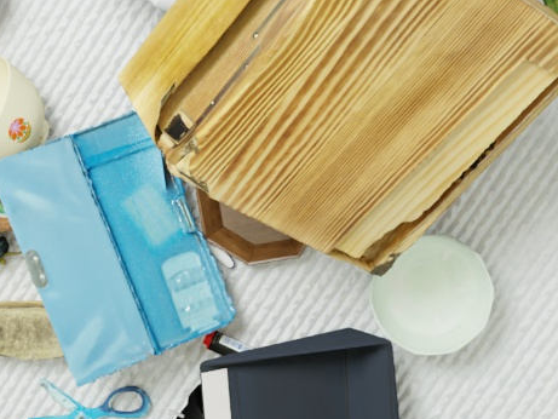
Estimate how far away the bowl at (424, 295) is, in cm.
107.1
